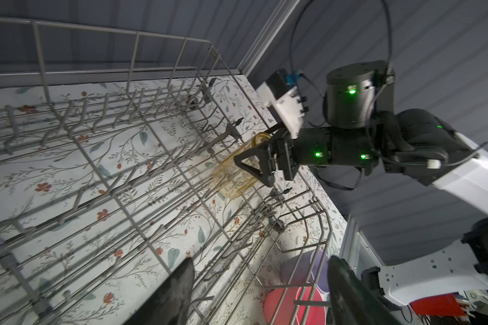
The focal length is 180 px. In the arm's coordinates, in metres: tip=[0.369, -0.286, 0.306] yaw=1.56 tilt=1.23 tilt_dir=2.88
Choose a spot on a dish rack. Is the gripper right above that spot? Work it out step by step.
Dish rack: at (190, 192)
Going straight down, the gripper lands at: (150, 300)
Gap right in the picture ≈ 0.014 m
Gap up in the picture ≈ 0.171 m
Picture right, in the arm's axes = (cos(yaw), sin(yaw)) = (cos(1.56), sin(1.56)) = (0.011, 1.000)
Picture up, in the arm's axes = (-sin(yaw), cos(yaw)) = (-1.000, 0.011)
Move = gap right × picture right + gap up × picture up = 0.014 × (0.011, 1.000) + 0.171 × (-1.000, 0.011) = (-0.171, 0.016) m
Target = tip + move = (0.369, -0.286) + (-0.171, 0.016) = (0.198, -0.270) m
Distance to move = √((-0.171)² + 0.016²) = 0.172 m
Lined up (within 0.02 m)? 0.172 ≥ 0.02, so no
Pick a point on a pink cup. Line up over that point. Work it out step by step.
Pink cup: at (317, 312)
Going straight down, the gripper lands at: (150, 300)
Gap right in the picture ≈ 0.289 m
Gap up in the picture ≈ -0.009 m
Picture right, in the arm's axes = (cos(yaw), sin(yaw)) = (cos(1.56), sin(1.56)) = (0.011, 1.000)
Picture up, in the arm's axes = (-sin(yaw), cos(yaw)) = (-1.000, 0.011)
Move = gap right × picture right + gap up × picture up = 0.289 × (0.011, 1.000) + (-0.009) × (-1.000, 0.011) = (0.012, 0.289) m
Target = tip + move = (0.369, -0.286) + (0.012, 0.289) = (0.381, 0.003) m
Distance to move = √(0.012² + 0.289²) = 0.289 m
Lined up before moving (within 0.02 m)? 0.289 ≥ 0.02, so no
